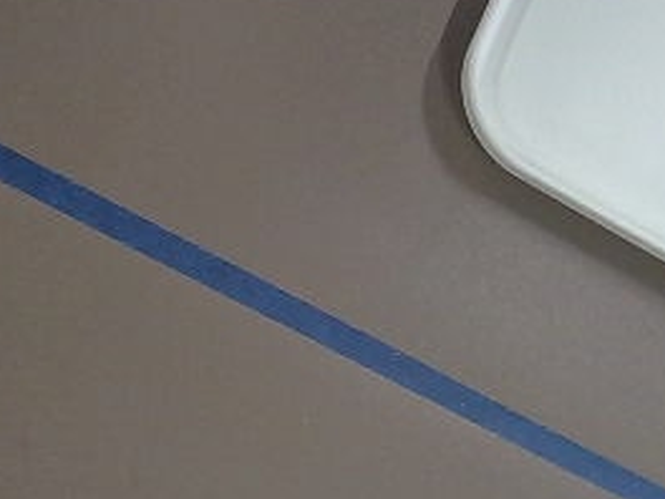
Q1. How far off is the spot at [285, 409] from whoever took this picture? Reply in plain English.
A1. The camera is separated from the spot at [285, 409] by 14.1 inches.

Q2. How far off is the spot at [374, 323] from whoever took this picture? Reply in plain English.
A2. The camera is separated from the spot at [374, 323] by 14.6 inches.

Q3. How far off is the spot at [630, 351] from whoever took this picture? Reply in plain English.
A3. The camera is separated from the spot at [630, 351] by 15.7 inches.

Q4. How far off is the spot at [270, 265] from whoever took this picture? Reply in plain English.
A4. The camera is separated from the spot at [270, 265] by 14.3 inches.

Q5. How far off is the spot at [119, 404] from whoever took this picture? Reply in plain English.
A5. The camera is separated from the spot at [119, 404] by 13.5 inches.

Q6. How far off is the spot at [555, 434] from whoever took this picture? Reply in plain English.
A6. The camera is separated from the spot at [555, 434] by 15.1 inches.

